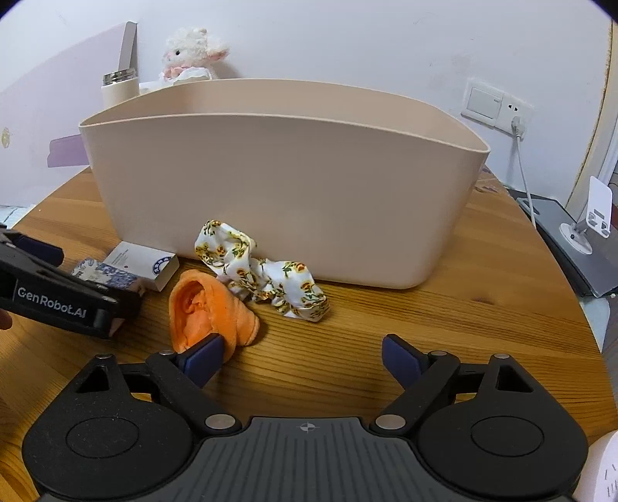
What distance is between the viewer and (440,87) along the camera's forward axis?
45.9 centimetres

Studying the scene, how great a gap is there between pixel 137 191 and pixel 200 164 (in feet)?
0.195

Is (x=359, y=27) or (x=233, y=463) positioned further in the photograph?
(x=359, y=27)

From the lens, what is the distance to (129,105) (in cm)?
20.2

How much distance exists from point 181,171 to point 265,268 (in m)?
0.075

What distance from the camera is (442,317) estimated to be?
19.5 cm

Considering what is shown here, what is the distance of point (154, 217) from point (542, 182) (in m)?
0.804

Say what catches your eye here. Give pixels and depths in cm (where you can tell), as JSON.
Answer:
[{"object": "floral scrunchie", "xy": [262, 266], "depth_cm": 15.6}, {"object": "cable", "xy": [520, 154]}, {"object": "phone stand", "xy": [591, 216]}, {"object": "orange cloth", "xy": [208, 309], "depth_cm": 15.4}]

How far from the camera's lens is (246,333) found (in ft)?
0.531

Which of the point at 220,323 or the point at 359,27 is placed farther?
the point at 359,27

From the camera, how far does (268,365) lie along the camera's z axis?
6.28 inches

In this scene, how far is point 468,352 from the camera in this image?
17.3 cm

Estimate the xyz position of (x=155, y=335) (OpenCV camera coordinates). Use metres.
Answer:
(-0.097, 0.041, 0.165)

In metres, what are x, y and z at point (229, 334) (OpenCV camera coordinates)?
(-0.042, 0.034, 0.150)

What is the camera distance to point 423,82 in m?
0.462

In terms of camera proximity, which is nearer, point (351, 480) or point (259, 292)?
point (351, 480)

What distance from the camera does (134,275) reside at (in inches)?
7.01

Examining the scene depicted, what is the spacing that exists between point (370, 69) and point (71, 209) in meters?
0.577
